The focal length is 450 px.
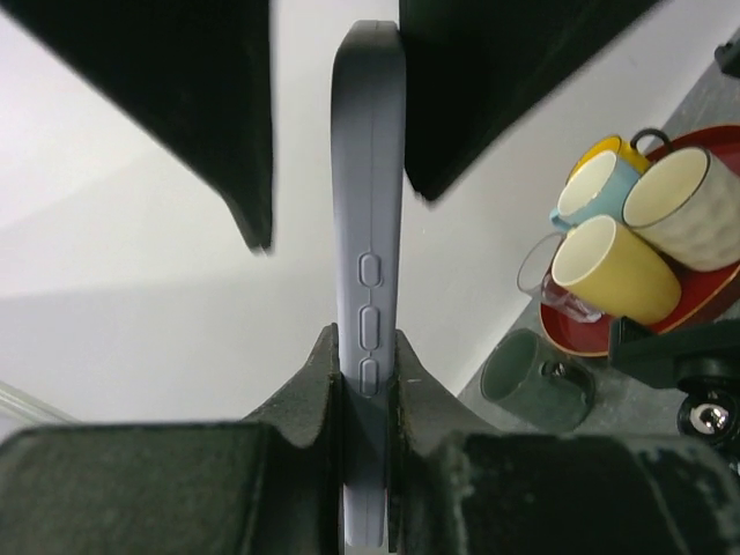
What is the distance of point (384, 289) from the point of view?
0.084 meters

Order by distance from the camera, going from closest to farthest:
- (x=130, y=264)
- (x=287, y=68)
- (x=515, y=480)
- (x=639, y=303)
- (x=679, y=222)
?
(x=515, y=480) → (x=679, y=222) → (x=639, y=303) → (x=287, y=68) → (x=130, y=264)

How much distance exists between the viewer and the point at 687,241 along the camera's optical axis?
1.299ft

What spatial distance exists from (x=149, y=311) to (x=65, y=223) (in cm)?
18.3

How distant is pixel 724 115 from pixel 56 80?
0.883 m

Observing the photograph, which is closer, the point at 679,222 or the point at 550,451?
the point at 550,451

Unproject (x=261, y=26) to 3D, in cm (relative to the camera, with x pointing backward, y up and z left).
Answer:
(-4.6, 2.6, 1.2)

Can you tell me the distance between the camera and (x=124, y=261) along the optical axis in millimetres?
715

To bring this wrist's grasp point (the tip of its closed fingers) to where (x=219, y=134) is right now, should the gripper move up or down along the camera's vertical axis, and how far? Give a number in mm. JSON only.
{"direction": "up", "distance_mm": 37}

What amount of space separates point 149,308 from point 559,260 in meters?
0.624

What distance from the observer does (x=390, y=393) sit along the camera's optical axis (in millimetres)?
93

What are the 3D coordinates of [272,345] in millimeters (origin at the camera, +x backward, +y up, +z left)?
(-758, -110, 174)

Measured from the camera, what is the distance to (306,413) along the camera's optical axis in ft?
0.260

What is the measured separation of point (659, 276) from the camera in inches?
16.70

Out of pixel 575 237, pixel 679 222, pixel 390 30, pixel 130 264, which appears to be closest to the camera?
pixel 390 30

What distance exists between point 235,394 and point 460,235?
0.467 m

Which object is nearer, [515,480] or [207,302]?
[515,480]

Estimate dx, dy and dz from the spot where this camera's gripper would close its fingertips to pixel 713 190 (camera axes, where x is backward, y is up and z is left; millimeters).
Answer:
(-223, 93, -282)

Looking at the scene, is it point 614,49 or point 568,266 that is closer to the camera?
point 568,266

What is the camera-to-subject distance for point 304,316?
0.746m

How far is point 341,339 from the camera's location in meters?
0.091

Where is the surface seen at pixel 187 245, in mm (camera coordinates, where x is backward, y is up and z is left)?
(-711, 53, 297)

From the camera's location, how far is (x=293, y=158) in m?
0.680

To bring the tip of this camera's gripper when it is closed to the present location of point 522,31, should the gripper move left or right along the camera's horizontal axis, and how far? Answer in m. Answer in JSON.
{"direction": "right", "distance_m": 0.022}

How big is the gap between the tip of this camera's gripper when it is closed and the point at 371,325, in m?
0.063

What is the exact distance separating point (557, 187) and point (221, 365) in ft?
2.027
